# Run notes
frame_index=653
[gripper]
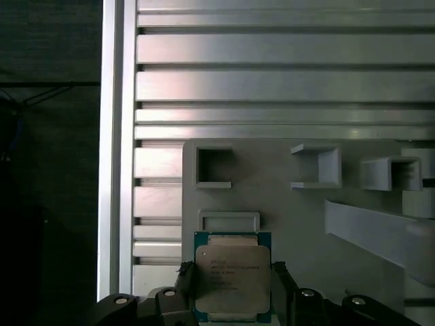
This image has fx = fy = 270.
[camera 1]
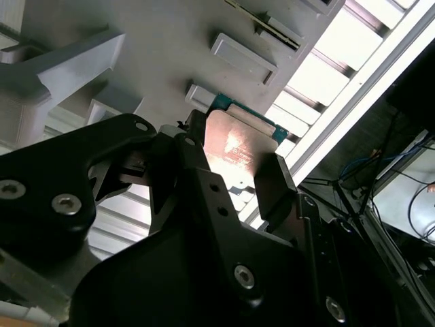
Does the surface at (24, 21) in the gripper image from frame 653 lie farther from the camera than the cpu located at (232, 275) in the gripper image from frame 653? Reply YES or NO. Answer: YES
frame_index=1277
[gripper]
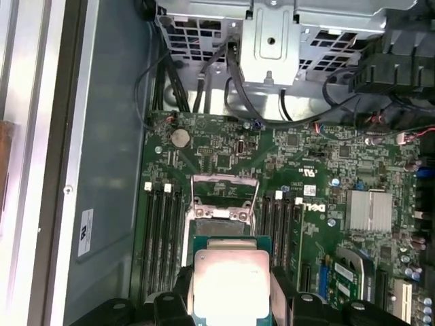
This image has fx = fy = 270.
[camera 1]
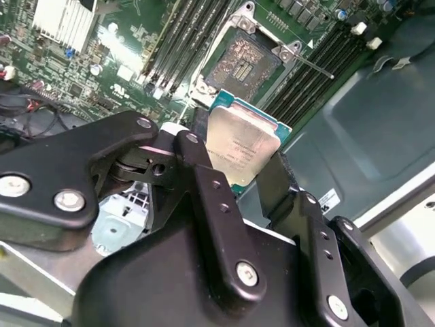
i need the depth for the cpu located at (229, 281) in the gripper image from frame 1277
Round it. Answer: 0.15 m
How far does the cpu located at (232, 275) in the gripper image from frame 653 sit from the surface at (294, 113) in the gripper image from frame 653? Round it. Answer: 0.18 m
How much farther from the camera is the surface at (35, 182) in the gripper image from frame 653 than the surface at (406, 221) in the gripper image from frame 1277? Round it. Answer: 0.83 m
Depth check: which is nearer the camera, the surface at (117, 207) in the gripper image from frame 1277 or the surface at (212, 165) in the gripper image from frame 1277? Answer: The surface at (117, 207) in the gripper image from frame 1277
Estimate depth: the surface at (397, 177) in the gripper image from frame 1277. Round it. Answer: 0.29 m
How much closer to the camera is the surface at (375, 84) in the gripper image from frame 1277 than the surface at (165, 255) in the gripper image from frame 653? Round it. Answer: 0.04 m
